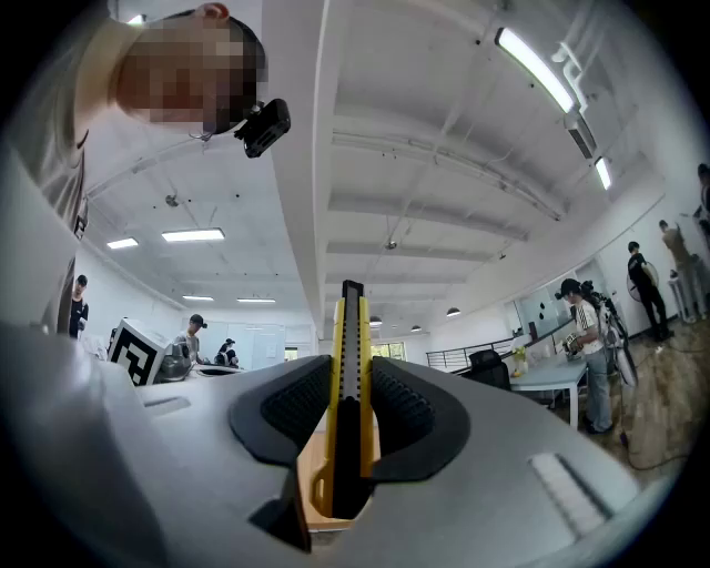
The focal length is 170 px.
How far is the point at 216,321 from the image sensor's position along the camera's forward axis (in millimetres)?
5151

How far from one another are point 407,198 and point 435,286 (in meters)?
4.769

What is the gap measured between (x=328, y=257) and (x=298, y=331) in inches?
128.44

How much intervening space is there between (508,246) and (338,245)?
5.324 m

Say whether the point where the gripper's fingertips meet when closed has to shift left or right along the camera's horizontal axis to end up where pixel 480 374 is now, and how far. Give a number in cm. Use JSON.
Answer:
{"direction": "right", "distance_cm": 109.7}

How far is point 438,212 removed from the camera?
3.101m

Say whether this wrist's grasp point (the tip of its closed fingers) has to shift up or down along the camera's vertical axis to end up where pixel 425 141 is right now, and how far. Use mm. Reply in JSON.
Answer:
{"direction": "up", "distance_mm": 1762}

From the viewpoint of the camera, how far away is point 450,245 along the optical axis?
14.026ft

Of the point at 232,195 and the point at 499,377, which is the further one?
the point at 232,195

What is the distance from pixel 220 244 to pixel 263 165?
8.609 ft

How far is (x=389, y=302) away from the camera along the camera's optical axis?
7.040 metres

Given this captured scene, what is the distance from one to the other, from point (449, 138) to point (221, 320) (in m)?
7.933

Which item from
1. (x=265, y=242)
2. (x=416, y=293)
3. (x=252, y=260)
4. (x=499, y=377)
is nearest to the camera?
(x=499, y=377)

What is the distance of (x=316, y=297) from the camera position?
102.95 inches

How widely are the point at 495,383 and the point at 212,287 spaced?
7.991 metres

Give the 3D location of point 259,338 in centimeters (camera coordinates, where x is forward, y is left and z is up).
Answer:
(530.5, 339.6, -209.8)

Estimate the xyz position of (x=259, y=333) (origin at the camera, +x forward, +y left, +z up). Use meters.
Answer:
(5.395, 3.433, -1.922)

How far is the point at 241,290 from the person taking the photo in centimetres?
560.5

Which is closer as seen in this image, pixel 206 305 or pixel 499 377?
pixel 499 377

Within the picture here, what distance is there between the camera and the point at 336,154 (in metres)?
1.999

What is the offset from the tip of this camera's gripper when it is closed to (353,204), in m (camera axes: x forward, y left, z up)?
(2.665, 0.022, 1.357)

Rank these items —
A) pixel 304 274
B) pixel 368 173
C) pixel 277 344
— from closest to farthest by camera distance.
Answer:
pixel 304 274 → pixel 368 173 → pixel 277 344

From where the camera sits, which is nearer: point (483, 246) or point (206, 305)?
point (483, 246)

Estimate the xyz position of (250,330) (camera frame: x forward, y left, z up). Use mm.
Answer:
(5363, 3780, -1817)

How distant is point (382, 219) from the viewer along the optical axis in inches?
130.16

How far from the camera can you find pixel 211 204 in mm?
2409

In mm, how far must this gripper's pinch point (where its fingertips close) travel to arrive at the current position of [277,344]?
6324
